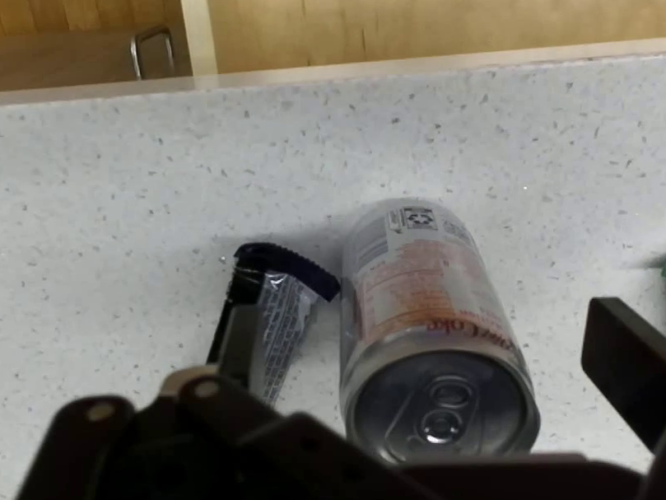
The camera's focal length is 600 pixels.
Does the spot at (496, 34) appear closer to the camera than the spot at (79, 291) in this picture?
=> nope
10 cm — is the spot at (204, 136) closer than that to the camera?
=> nope
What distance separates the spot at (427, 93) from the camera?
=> 23.4 cm
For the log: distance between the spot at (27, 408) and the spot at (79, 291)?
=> 7.9 cm
